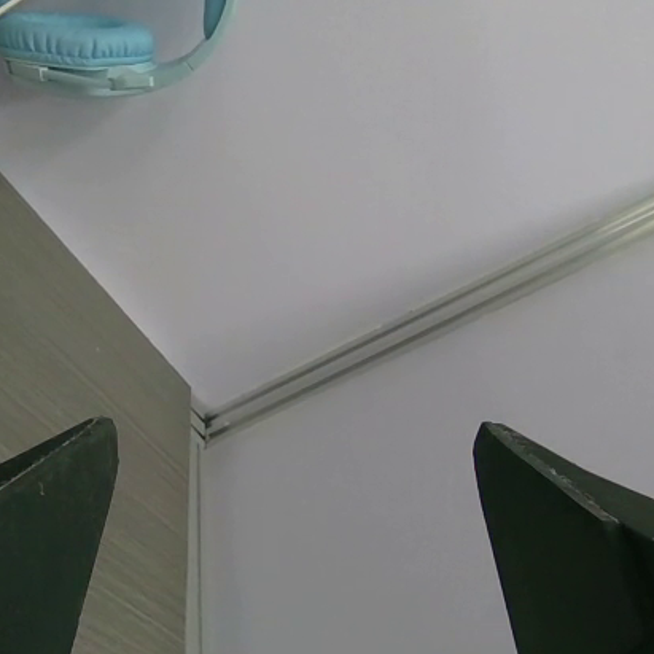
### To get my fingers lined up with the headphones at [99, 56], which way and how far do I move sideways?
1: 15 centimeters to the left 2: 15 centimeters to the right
1: 15 centimeters to the left

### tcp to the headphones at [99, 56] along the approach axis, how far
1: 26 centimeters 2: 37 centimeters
2: 37 centimeters

